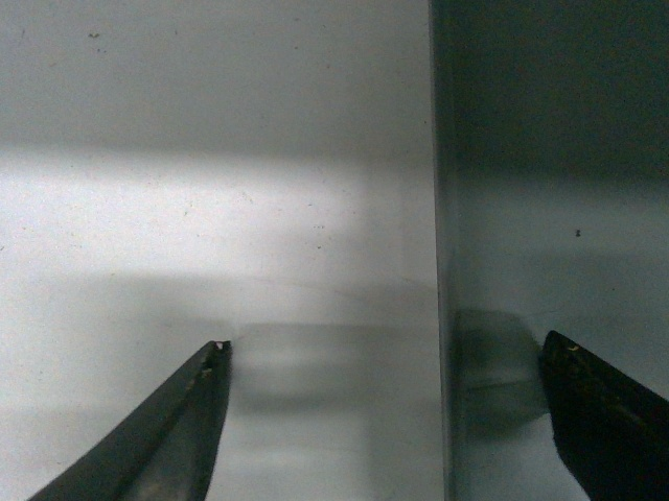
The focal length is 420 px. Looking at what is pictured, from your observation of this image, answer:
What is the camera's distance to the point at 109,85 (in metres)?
0.114

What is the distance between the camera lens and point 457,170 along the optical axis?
11.1 cm

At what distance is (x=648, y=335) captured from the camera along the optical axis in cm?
10.7

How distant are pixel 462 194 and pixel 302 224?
0.138 ft

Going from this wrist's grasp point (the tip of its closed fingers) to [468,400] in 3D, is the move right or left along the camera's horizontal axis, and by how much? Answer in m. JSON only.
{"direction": "right", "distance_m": 0.022}

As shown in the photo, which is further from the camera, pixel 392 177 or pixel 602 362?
pixel 392 177

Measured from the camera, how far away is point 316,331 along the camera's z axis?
105mm

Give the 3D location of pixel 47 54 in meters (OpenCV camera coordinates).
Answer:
(-0.080, -0.055, 0.114)

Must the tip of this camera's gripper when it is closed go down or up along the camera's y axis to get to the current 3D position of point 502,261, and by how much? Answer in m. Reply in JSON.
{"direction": "up", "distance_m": 0.022}

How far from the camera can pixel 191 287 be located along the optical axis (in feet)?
0.343

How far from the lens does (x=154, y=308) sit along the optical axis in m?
0.105

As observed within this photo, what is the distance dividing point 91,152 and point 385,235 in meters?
0.080

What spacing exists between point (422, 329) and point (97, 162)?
9.5cm

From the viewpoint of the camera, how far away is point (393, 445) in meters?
0.103

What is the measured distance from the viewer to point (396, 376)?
0.104 metres

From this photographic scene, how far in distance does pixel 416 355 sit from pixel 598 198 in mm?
63

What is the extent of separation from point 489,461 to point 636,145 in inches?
3.61

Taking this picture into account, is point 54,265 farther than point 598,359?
Yes

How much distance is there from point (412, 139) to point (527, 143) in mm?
30

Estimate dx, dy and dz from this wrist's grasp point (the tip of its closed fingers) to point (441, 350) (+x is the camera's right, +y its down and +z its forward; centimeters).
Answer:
(1.5, 0.0, 0.4)

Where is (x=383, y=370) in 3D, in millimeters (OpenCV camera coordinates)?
(10, 28, 104)

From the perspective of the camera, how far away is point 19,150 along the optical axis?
11.1cm

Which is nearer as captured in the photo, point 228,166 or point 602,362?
point 602,362

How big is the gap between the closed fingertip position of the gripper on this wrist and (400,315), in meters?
0.011

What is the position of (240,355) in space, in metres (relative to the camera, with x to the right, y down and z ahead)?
(-0.025, 0.023, 0.101)
